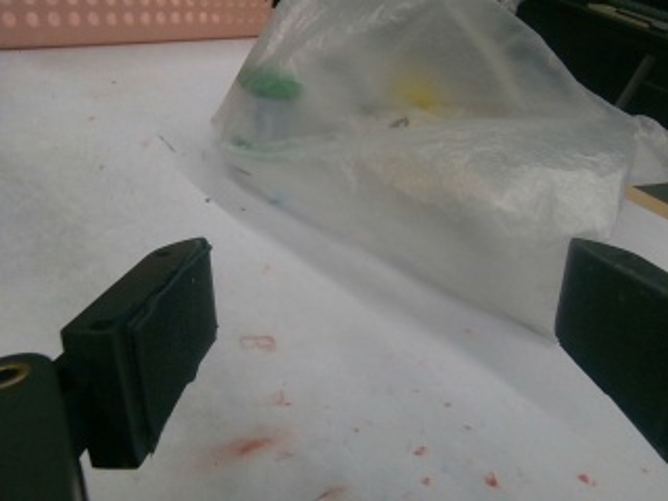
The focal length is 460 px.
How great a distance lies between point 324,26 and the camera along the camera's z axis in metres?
0.275

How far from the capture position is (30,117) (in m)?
0.282

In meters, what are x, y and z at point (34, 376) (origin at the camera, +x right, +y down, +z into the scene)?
(-0.040, 0.017, 0.062)

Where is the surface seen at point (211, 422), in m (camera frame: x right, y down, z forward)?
(-0.042, 0.059, 0.157)

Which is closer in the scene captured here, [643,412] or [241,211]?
[643,412]

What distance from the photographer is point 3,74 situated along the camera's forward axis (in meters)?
0.318

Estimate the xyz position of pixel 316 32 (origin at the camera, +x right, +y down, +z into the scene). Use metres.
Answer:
(-0.010, -0.132, 0.275)

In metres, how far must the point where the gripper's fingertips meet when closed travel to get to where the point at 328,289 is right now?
0.110

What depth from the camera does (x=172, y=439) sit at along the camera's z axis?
15.1 centimetres

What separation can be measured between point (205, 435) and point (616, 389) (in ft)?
0.411

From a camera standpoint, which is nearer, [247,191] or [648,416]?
[648,416]

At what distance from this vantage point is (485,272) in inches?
8.52

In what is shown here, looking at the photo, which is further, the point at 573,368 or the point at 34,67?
the point at 34,67

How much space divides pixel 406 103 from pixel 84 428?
0.259 meters

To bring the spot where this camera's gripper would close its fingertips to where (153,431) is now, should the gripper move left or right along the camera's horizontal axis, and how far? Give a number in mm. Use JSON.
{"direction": "left", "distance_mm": 41}

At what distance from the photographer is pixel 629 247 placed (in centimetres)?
31.4

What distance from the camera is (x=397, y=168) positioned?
0.714 ft

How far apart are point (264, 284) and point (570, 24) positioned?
3.507 feet

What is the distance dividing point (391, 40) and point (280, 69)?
0.069 metres

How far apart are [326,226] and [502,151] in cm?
10.1

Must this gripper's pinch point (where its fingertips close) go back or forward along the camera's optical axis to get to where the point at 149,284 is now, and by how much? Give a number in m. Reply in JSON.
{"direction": "back", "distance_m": 0.033}

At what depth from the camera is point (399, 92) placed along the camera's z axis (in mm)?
281

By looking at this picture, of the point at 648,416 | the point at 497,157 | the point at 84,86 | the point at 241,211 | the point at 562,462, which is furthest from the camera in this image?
the point at 84,86

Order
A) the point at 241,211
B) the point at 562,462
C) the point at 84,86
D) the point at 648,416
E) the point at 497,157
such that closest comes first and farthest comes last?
the point at 648,416 < the point at 562,462 < the point at 497,157 < the point at 241,211 < the point at 84,86

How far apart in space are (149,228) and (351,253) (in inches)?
4.06

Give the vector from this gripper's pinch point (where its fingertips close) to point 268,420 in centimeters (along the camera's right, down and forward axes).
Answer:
(-3.6, 5.4, 5.0)

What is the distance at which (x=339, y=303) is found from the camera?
0.214m
